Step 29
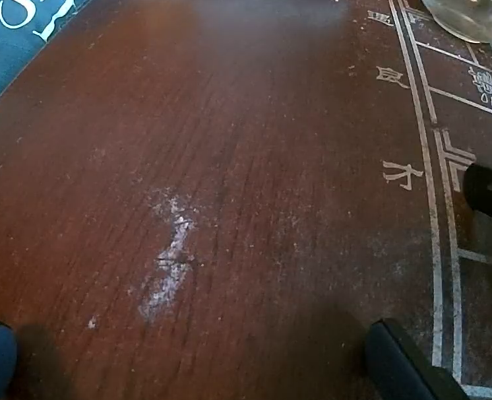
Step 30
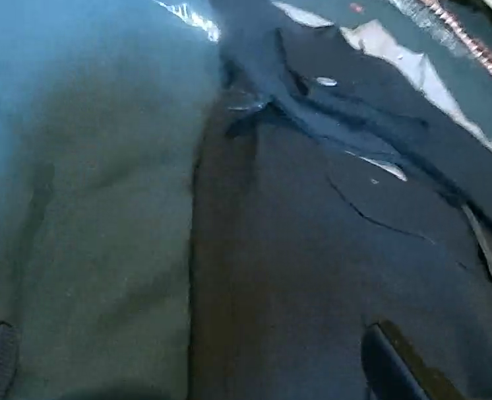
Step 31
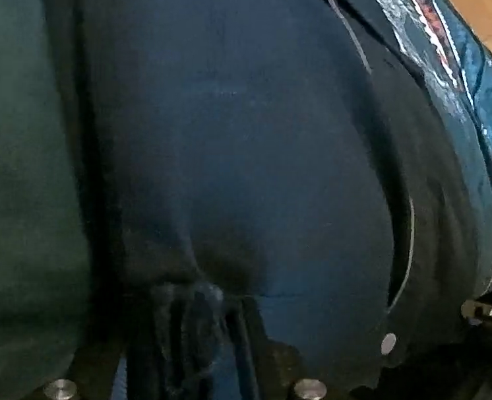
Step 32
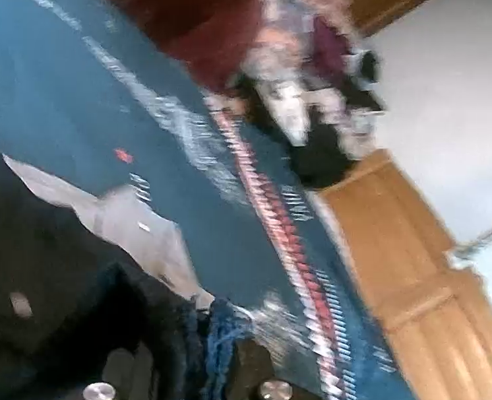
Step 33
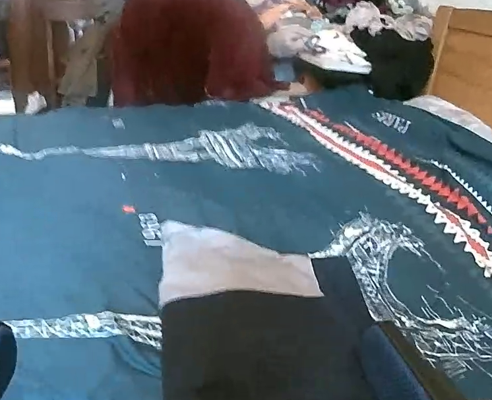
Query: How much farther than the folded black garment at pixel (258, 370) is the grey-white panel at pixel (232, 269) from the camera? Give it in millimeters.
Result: ~124mm
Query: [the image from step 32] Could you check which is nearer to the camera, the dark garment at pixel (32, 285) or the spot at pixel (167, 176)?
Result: the dark garment at pixel (32, 285)
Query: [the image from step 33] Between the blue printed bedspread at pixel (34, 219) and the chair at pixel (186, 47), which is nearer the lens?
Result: the blue printed bedspread
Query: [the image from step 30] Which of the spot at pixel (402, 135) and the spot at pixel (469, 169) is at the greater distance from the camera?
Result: the spot at pixel (469, 169)
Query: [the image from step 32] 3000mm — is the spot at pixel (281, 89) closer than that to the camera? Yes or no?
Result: yes
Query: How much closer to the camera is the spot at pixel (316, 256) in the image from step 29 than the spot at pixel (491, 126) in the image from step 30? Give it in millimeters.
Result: 389mm
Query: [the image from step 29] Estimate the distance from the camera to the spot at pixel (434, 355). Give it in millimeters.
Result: ~112mm
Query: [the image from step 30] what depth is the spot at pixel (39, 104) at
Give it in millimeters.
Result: ~145mm
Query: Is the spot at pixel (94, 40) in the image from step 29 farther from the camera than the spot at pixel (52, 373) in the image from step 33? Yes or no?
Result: no
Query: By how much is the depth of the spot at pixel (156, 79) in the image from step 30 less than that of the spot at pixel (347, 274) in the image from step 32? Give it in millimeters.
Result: 959mm
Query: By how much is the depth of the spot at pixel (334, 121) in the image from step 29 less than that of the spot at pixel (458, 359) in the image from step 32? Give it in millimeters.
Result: 940mm
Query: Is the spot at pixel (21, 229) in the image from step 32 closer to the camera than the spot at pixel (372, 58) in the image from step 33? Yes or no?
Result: yes
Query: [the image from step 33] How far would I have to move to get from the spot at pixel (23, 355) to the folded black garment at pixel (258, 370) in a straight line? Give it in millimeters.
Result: ~254mm
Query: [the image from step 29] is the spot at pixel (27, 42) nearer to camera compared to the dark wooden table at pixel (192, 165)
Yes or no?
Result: no
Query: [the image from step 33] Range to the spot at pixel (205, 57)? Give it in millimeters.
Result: ~1469mm
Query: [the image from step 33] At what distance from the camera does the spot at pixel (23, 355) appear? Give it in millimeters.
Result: ~368mm
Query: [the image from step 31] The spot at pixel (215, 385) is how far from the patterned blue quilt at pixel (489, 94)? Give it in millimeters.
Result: ~940mm
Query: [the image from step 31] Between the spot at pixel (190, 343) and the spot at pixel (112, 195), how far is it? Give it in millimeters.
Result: ~45mm
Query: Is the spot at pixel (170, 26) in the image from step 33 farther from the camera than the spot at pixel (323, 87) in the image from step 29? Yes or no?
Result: yes
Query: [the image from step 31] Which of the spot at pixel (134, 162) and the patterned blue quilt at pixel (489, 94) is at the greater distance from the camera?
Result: the patterned blue quilt at pixel (489, 94)
